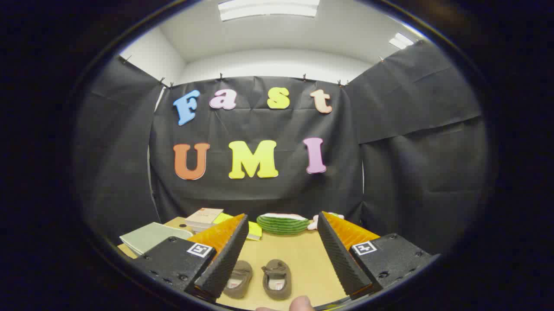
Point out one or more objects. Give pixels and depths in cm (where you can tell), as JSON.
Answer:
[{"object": "grey-green booklet", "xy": [149, 236]}, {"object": "wooden table", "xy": [298, 255], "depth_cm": 46.8}, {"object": "person", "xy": [301, 303]}, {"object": "green striped watermelon-slice toy", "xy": [282, 224], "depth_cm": 67.6}]

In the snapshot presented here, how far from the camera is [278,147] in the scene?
1096 millimetres

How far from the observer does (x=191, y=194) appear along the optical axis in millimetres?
924

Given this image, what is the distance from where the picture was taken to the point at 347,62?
1.368 m

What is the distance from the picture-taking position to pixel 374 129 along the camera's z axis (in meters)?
0.968

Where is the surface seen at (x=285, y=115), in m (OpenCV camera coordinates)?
(0.023, -0.439, 1.141)

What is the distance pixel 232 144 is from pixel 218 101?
49.5cm

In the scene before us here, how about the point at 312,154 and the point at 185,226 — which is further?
the point at 312,154

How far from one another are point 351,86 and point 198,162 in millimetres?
1659

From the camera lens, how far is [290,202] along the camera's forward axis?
1049 mm

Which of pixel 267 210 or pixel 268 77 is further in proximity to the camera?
pixel 268 77

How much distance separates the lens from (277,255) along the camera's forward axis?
1.540 feet

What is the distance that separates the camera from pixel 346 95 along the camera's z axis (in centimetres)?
122.7

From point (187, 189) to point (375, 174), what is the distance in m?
1.514

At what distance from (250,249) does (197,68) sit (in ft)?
7.573

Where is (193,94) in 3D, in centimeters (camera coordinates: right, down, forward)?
(-85.7, -73.5, 103.4)

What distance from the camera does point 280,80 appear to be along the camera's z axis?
1180 mm

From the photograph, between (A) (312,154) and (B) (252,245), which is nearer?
(B) (252,245)
